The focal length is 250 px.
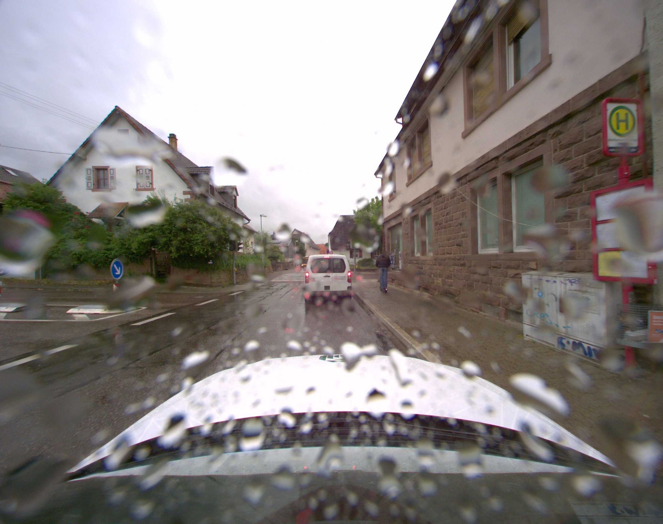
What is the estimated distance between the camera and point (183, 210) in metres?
14.1

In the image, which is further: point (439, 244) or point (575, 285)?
point (439, 244)

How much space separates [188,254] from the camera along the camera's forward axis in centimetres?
1506

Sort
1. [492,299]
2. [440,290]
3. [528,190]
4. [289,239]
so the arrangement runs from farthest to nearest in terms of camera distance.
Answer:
[289,239], [440,290], [492,299], [528,190]

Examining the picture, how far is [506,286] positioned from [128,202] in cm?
2148

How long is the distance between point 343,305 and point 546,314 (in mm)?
5921

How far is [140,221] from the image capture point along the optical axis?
13201mm

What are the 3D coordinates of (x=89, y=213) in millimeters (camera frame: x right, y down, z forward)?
(-16464, -3138, 16582)

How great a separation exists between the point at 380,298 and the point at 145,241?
12.0 metres

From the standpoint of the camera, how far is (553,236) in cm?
406

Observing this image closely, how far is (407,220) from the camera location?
10765 millimetres

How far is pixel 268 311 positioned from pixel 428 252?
6.05 m

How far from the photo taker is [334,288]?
8888 millimetres

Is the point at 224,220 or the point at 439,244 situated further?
the point at 224,220

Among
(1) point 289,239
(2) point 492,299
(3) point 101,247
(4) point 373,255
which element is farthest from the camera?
(1) point 289,239

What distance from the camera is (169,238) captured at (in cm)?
1340

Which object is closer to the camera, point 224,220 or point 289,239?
point 224,220

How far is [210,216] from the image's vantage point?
1480cm

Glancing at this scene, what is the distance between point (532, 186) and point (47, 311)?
12910mm

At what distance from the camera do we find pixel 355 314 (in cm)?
879

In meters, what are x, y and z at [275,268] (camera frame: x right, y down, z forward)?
(-9.27, 1.21, 37.94)

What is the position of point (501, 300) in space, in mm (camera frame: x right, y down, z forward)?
(3460, 829, 5191)

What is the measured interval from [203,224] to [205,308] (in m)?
5.15
